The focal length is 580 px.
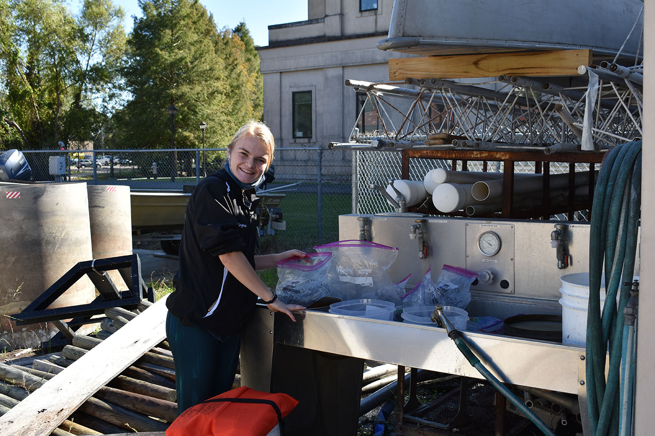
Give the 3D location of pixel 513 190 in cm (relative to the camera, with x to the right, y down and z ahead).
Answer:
(110, -16, 344)

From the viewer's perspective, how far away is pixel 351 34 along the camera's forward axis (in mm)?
25484

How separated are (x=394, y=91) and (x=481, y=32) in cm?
159

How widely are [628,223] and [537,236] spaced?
44.2 inches

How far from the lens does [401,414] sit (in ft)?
10.8

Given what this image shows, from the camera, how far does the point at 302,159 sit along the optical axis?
25000mm

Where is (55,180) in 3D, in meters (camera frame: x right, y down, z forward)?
(-8.35, -1.16, 17.84)

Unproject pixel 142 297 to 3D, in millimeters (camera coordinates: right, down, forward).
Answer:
(-1904, 820, 5996)

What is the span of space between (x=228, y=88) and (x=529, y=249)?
37767mm

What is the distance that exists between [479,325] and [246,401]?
3.60 ft

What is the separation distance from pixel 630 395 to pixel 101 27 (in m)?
43.8

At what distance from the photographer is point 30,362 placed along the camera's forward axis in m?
5.30

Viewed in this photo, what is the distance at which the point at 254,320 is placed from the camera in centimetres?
285

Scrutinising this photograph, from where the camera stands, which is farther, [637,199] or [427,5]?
[427,5]

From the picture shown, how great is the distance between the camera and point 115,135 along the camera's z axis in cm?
4438

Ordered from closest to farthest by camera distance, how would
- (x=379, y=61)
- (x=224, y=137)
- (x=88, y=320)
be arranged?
1. (x=88, y=320)
2. (x=379, y=61)
3. (x=224, y=137)

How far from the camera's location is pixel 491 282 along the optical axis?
9.74ft

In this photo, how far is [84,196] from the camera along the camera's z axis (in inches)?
249

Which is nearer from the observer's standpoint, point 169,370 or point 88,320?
point 169,370

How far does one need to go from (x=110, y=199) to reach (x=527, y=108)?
519 centimetres

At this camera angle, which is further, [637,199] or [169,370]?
[169,370]

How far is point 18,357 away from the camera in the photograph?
18.6ft

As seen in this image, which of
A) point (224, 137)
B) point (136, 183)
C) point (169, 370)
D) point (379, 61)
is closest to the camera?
point (169, 370)
